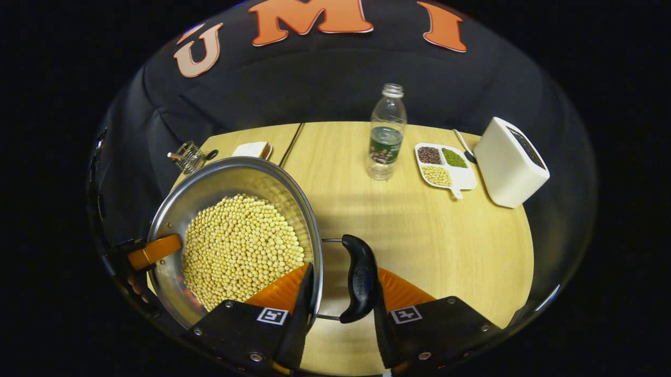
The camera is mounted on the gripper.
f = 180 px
what's the gap in depth from the surface at <387, 295> to the surface at <435, 216>
Round it.
Answer:
8 inches
what's the gap in depth from the surface at <349, 266> to the surface at <294, 163>
Round it.
Answer:
6 inches
what's the gap in depth from the surface at <366, 87> to the surface at <299, 113>
Round it.
Answer:
4 inches
Is the surface at <273, 96> nearer than 10 inches to the camera or not?
Answer:
no
How far off is the surface at <294, 163> from the surface at <299, 113>? Round it.
Answer:
10 inches
